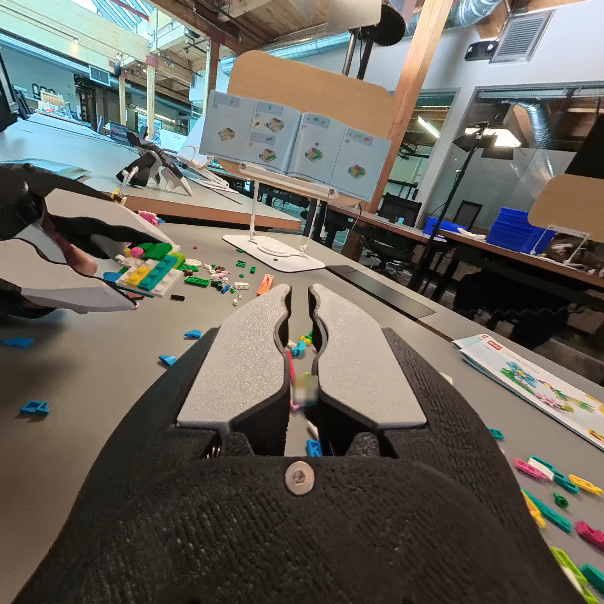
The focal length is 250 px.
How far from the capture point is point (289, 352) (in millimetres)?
281

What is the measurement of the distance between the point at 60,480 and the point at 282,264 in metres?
0.45

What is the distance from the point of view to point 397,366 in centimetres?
7.8

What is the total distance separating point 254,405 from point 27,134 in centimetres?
161.0

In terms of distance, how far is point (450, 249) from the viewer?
1765mm

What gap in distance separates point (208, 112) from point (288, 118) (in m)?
0.17

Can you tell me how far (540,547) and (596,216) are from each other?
169.6 cm

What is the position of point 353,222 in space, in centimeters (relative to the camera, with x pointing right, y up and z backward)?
(45.3, 69.9, -222.0)

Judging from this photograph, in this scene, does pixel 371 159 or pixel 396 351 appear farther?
pixel 371 159

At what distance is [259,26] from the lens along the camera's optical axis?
16.134 ft

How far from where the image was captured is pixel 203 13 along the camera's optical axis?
182.39 inches

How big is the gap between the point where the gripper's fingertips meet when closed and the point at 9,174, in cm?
22.6

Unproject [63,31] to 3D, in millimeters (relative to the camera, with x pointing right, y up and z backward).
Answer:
(-4380, 4957, -4646)

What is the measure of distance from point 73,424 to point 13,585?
75 millimetres

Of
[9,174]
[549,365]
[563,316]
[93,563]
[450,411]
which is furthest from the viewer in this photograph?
[563,316]

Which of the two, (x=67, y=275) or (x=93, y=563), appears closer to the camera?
(x=93, y=563)

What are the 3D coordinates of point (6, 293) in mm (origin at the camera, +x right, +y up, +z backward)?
(-172, 5, -147)

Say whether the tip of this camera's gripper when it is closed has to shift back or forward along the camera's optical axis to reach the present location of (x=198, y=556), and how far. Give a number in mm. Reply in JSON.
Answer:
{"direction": "back", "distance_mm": 103}

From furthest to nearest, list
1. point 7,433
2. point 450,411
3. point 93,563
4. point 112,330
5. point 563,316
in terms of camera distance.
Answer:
point 563,316 → point 112,330 → point 7,433 → point 450,411 → point 93,563

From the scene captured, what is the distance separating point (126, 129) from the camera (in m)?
4.50

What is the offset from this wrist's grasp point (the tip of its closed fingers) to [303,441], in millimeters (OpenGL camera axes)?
(1, -116, -49)

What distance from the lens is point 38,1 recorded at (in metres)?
4.34

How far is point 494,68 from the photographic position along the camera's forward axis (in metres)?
2.93

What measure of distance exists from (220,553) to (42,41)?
26.369 feet

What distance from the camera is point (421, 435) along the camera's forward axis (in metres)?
0.06

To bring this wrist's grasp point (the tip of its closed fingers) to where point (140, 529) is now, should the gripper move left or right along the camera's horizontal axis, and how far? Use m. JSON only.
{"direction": "left", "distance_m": 0.028}

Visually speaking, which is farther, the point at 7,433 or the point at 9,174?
the point at 9,174
